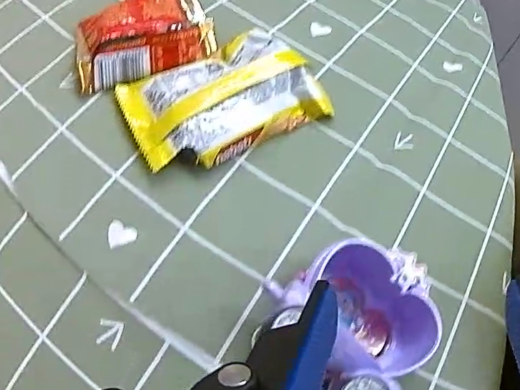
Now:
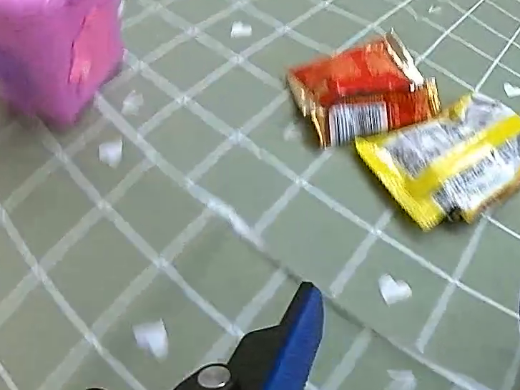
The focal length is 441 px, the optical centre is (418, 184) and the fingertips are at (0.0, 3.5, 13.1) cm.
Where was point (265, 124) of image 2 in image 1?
[47, 76]
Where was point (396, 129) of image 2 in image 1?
[158, 72]
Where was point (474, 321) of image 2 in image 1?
[198, 273]
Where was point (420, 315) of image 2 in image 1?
[142, 263]
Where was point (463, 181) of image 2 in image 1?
[206, 121]
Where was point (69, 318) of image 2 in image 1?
out of view
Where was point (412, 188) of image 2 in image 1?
[153, 130]
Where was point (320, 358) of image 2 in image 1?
[42, 298]
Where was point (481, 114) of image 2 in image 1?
[253, 52]
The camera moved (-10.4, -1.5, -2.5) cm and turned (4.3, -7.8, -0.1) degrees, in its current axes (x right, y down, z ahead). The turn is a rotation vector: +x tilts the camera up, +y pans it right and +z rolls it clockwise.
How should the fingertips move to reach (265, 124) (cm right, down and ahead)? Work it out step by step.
Same point in image 1: (47, 76)
Lens distortion: too large to triangulate
Depth by eye ≈ 24.2 cm
Right of the camera ≈ -8.9 cm
Down from the camera ≈ -3.5 cm
From the fingertips = (right, down, depth) − fingertips = (-8.9, -3.5, 24.2) − (0.0, 3.5, 13.1) = (-8.9, -7.0, 11.1) cm
Would closing now pinch that exact spot? no
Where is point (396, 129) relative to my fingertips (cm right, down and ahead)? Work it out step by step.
Same point in image 1: (158, 72)
Lens distortion: too large to triangulate
Depth by eye ≈ 26.1 cm
Right of the camera = (x − centre x) × depth / focal length = (396 − 418) × 26.1 / 441 = -1.3 cm
Down from the camera = (y − centre y) × depth / focal length = (129 − 184) × 26.1 / 441 = -3.3 cm
From the fingertips = (right, down, depth) − fingertips = (-1.3, -3.3, 26.1) − (0.0, 3.5, 13.1) = (-1.3, -6.8, 13.0) cm
Would closing now pinch that exact spot? no
